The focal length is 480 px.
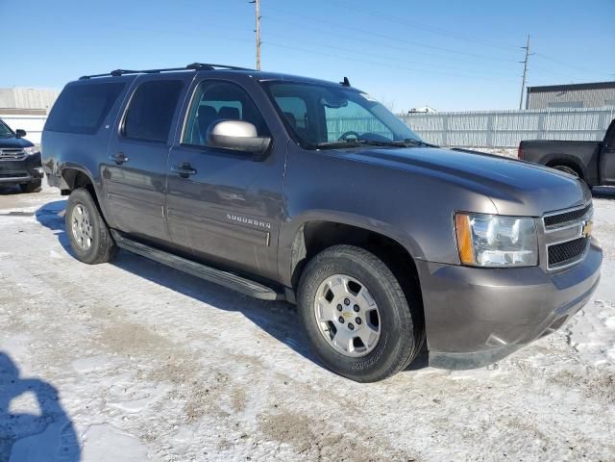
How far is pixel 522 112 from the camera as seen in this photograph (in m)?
23.6

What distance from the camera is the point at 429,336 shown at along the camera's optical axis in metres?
2.65

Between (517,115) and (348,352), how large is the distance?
24075mm

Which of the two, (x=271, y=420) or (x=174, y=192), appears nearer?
(x=271, y=420)

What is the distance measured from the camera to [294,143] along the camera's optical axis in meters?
3.19

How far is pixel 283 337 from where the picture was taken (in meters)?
3.64

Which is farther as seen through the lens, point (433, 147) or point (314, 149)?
point (433, 147)

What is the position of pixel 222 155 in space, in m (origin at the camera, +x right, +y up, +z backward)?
(-0.63, 0.56, -3.56)

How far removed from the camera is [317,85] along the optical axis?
405 centimetres

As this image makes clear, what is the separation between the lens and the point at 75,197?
5.34m

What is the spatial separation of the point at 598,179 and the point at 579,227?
8.52 m

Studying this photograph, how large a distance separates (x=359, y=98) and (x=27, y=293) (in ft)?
11.8

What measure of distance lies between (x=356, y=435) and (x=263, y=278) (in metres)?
1.39

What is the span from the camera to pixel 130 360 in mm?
3238

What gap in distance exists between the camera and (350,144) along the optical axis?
3398mm

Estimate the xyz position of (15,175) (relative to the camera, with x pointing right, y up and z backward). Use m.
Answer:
(-6.54, 1.24, -10.75)

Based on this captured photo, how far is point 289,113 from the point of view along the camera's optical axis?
11.4ft

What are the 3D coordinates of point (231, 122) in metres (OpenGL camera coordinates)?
(-0.50, 0.71, -3.15)

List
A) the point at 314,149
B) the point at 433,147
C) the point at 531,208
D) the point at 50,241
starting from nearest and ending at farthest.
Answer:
the point at 531,208 → the point at 314,149 → the point at 433,147 → the point at 50,241

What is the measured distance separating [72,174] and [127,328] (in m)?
2.55

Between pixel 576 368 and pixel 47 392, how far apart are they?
3.31 m

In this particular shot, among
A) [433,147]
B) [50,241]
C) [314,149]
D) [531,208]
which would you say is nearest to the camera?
[531,208]

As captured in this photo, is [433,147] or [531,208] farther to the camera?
[433,147]
